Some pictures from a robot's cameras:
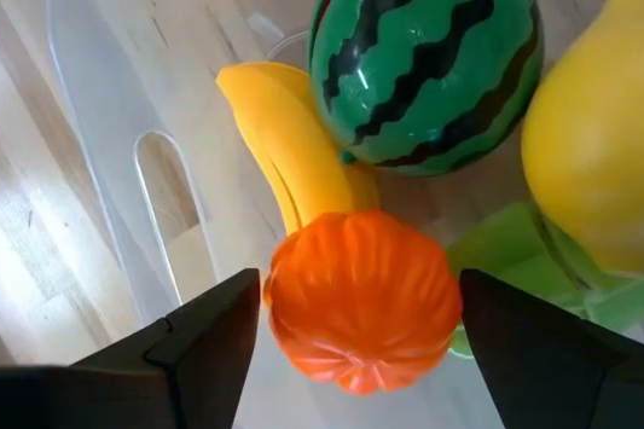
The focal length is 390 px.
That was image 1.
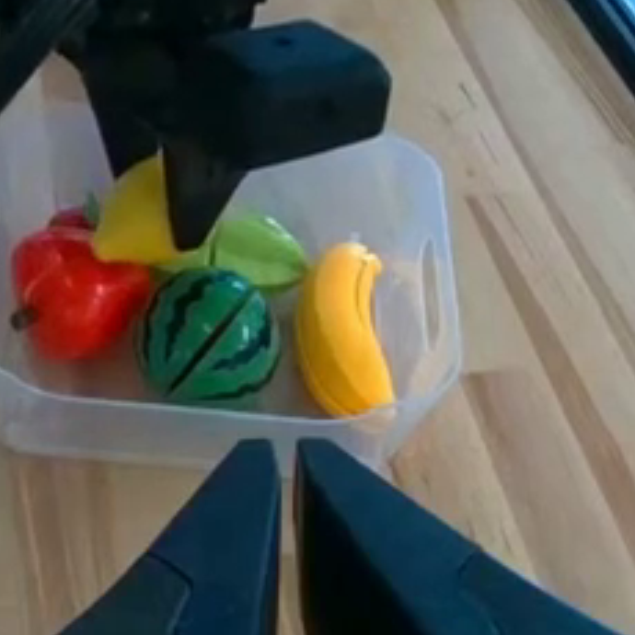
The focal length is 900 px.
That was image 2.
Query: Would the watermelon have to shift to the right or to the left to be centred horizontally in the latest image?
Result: Right
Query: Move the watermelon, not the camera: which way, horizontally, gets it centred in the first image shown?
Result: Left
